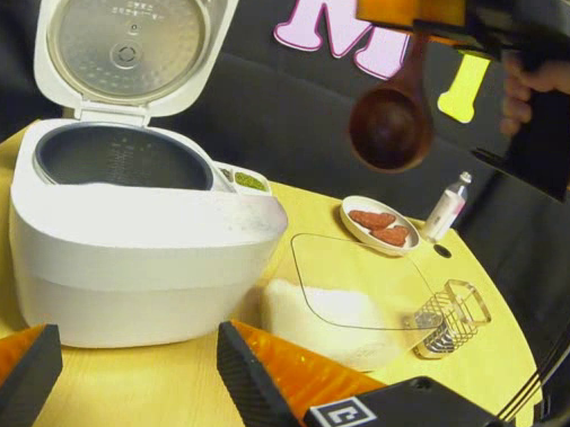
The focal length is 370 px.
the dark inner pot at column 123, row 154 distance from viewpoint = 440 millimeters
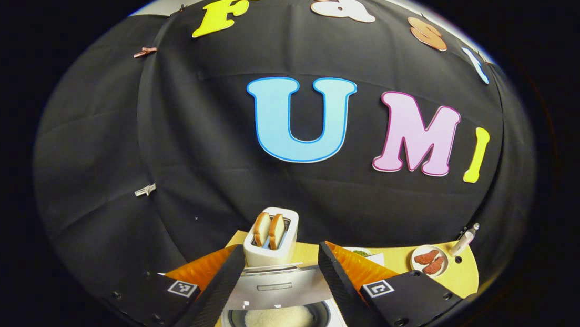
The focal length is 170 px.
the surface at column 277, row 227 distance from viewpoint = 440 millimeters
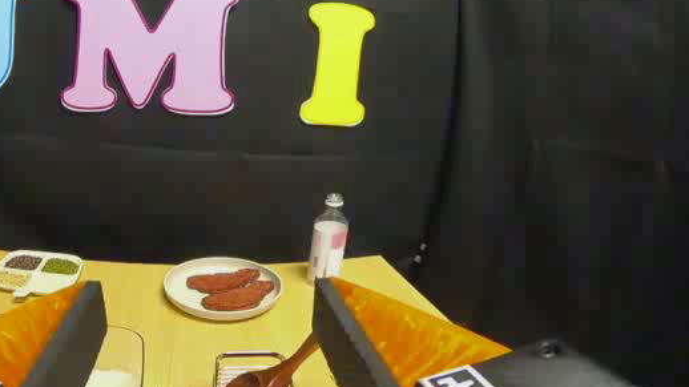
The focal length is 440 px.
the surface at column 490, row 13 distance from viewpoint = 956 millimeters
